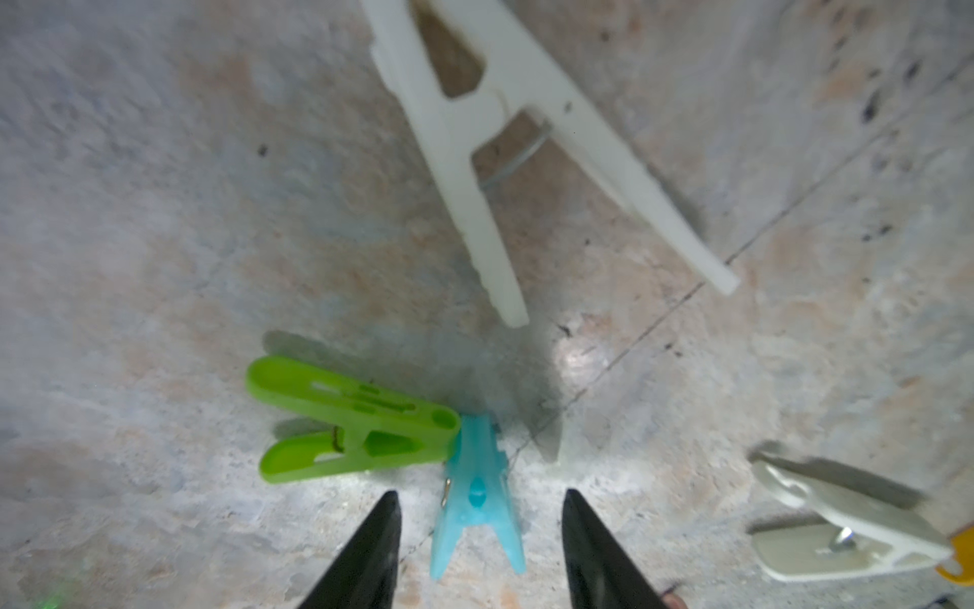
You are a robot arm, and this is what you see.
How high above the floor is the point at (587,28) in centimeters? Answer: It's 0.0 cm up.
